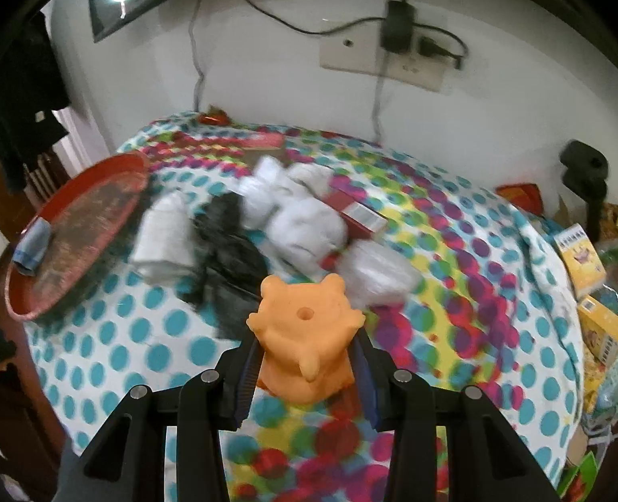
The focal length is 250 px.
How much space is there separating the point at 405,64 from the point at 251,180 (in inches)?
9.86

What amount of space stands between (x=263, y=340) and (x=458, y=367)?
0.514ft

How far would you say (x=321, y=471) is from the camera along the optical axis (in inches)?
4.39

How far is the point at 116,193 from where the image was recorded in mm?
301

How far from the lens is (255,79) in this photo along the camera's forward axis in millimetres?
344

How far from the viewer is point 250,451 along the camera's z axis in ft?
0.393

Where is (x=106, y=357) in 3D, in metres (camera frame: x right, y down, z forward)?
(-0.184, 0.093, 0.152)

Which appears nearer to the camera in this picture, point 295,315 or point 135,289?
point 295,315

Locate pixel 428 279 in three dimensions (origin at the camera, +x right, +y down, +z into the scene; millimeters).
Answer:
(108, 25, 204)

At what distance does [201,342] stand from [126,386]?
0.275 feet

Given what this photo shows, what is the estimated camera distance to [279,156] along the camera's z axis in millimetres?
270

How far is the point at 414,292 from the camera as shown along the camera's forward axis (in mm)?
196

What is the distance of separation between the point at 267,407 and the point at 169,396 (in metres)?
0.100

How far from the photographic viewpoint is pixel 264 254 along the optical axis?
223 millimetres

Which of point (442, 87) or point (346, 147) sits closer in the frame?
point (442, 87)

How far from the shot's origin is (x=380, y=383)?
68 millimetres

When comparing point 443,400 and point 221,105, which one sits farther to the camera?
point 221,105
